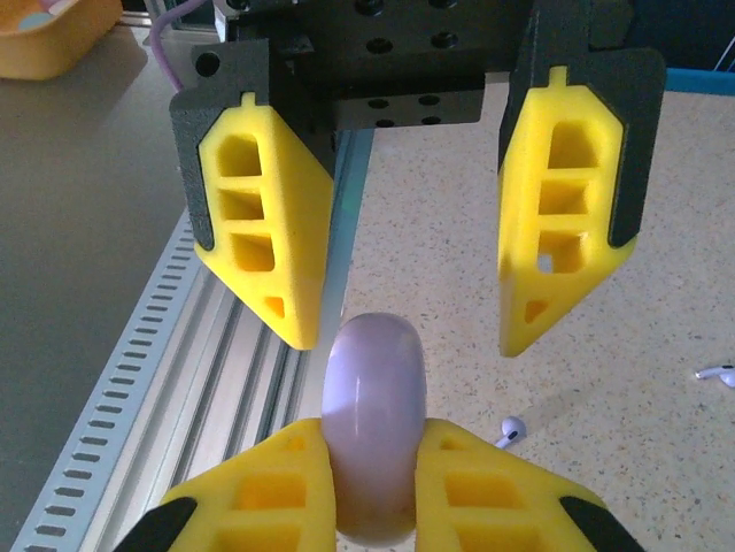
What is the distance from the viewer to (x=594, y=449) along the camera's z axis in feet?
1.026

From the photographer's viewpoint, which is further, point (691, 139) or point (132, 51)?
point (132, 51)

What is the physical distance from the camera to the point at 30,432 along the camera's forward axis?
0.311 m

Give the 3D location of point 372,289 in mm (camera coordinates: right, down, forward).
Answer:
(3, 7, 391)

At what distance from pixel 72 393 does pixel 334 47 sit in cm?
33.0

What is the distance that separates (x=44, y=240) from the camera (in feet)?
1.366

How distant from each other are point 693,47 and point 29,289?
0.868m

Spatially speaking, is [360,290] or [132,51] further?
[132,51]

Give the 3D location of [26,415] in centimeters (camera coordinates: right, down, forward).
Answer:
(-24.4, 9.6, 31.8)

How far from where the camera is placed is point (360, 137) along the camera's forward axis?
0.522 meters

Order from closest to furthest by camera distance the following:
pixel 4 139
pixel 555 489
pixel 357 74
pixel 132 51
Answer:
1. pixel 555 489
2. pixel 357 74
3. pixel 4 139
4. pixel 132 51

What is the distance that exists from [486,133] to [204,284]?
0.363 meters

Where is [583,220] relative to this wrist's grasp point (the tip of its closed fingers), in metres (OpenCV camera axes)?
(0.045, -0.048, 0.003)

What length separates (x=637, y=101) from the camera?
89 mm

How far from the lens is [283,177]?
4.22 inches

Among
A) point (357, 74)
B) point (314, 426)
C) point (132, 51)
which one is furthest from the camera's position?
point (132, 51)

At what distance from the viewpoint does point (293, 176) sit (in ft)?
0.373

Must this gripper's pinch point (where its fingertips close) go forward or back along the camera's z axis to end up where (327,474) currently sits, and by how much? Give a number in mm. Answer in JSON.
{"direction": "back", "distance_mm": 23}

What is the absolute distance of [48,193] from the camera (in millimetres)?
454

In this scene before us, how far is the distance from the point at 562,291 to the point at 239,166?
8.2 cm

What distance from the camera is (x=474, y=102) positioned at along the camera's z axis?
0.139 m

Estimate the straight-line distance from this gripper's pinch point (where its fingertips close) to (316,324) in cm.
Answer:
4.1

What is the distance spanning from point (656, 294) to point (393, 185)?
26.7cm

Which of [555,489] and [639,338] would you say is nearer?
[555,489]

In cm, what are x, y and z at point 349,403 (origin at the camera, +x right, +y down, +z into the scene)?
(-0.3, 2.2, 8.0)

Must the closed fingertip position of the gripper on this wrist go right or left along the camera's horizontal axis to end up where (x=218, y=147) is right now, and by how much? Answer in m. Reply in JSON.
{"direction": "left", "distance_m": 0.037}

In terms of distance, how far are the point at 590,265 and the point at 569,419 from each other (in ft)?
0.879
